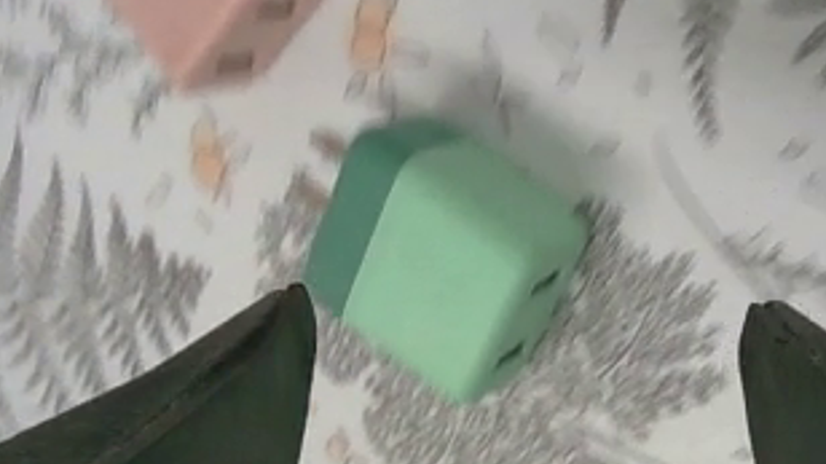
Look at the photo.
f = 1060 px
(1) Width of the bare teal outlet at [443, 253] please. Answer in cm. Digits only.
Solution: 5.0
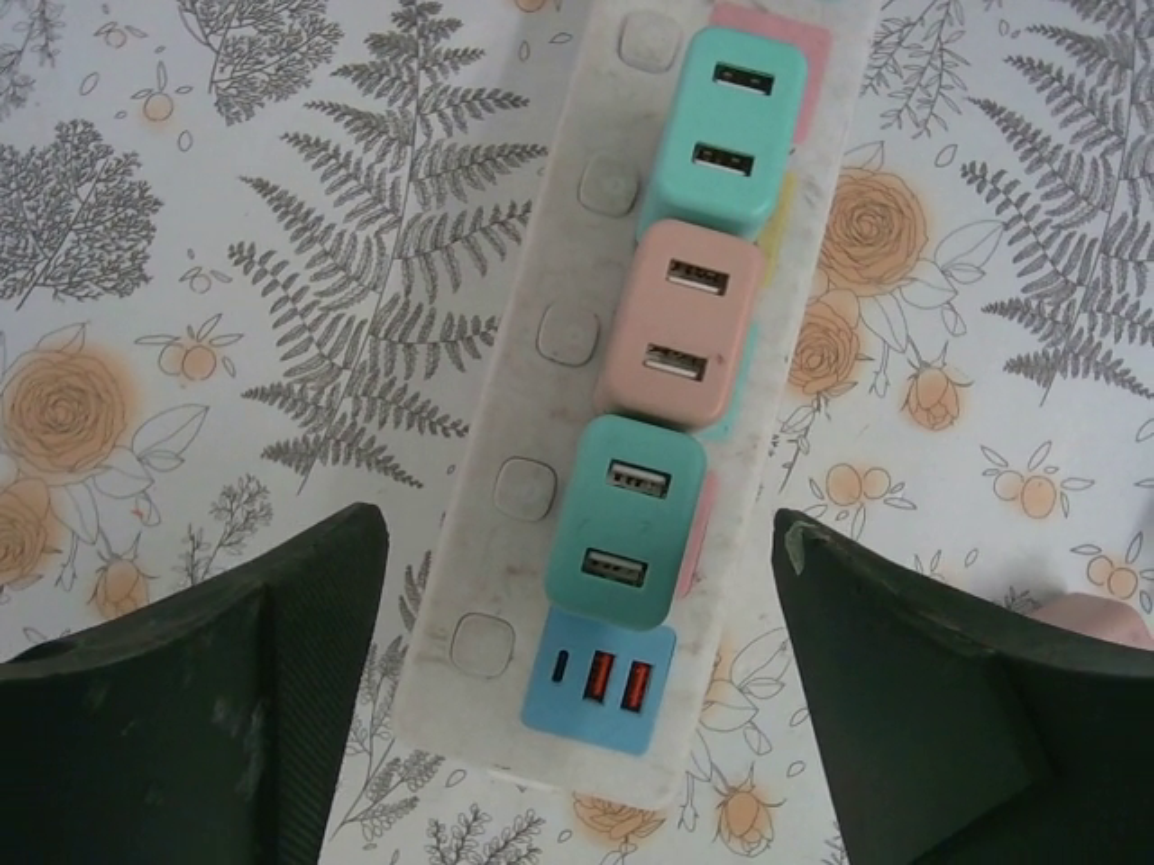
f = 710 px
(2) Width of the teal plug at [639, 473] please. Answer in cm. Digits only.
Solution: 2.5
